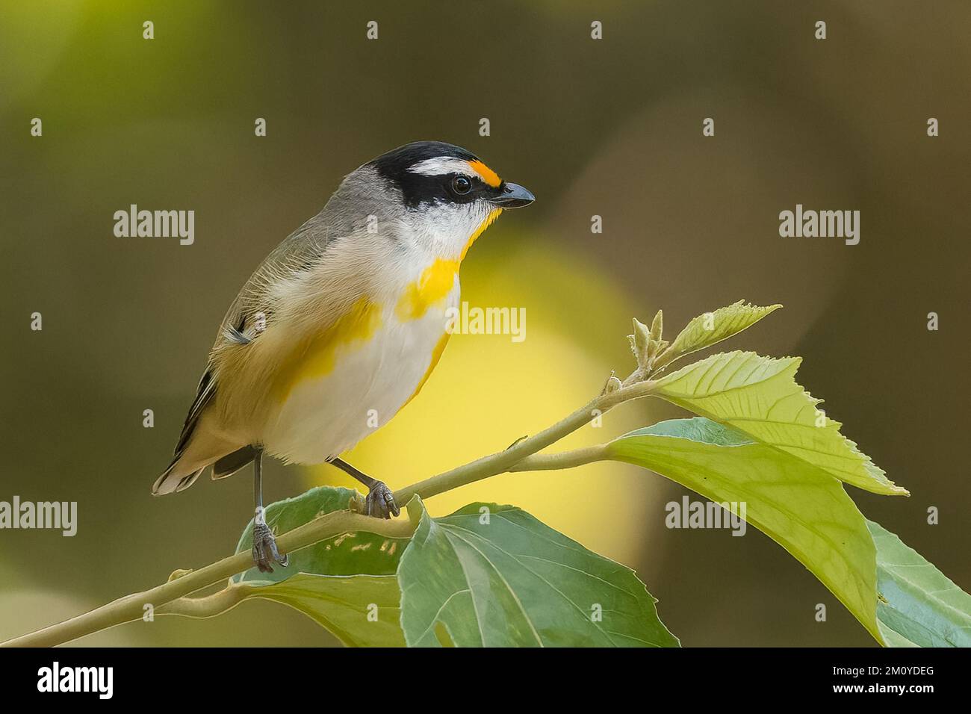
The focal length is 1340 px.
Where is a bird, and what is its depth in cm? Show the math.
Pixel: (340, 325)
Endpoints: (163, 494), (469, 152)
Span in the image = √((469 - 163)² + (494 - 152)²) = 459 px
Actual span ≈ 10.4 cm
Distance = focal length · actual span / span in the image = 1340 · 10.4 / 459 = 30.4 cm
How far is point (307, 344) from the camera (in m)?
0.293
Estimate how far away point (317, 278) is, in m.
0.298
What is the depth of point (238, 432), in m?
0.308
